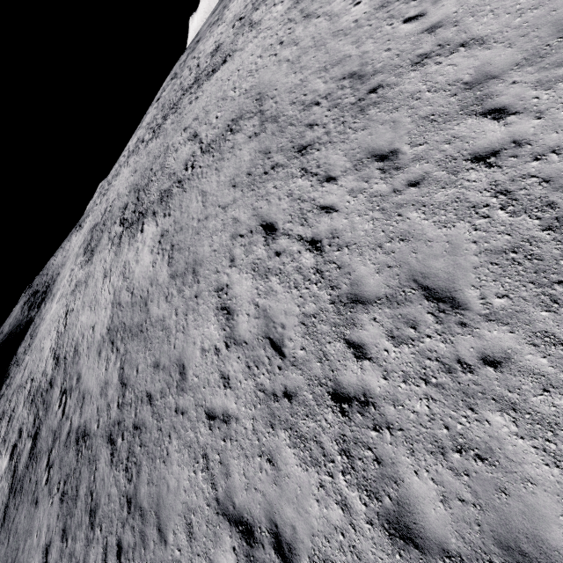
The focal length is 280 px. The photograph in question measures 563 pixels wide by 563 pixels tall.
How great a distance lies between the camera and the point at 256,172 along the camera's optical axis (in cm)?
1166

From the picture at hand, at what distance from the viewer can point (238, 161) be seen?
43.2ft

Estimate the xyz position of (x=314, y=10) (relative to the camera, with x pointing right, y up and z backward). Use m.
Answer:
(1.60, 13.14, -13.62)

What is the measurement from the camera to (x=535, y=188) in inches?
199

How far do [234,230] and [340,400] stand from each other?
24.7 feet

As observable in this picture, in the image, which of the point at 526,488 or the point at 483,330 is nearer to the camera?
the point at 526,488

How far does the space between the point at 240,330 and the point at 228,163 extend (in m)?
9.15

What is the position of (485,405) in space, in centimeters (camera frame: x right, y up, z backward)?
(322, -195, -445)

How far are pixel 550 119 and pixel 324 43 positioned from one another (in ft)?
33.0

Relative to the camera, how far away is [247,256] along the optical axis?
32.3 feet

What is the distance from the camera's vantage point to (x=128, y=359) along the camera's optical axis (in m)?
12.6

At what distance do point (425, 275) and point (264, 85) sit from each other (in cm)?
1380

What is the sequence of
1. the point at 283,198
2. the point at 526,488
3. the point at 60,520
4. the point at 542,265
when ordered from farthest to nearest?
1. the point at 60,520
2. the point at 283,198
3. the point at 542,265
4. the point at 526,488

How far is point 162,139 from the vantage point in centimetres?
2809

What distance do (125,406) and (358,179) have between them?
11.9m

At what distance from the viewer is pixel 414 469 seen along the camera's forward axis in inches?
185

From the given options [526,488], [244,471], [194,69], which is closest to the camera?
[526,488]

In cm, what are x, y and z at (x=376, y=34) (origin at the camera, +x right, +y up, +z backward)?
(323, 844, -962)

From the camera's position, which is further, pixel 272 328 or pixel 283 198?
pixel 283 198

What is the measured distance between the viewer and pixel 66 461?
40.9 feet

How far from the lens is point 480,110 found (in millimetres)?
6242

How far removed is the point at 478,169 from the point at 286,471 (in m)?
7.53
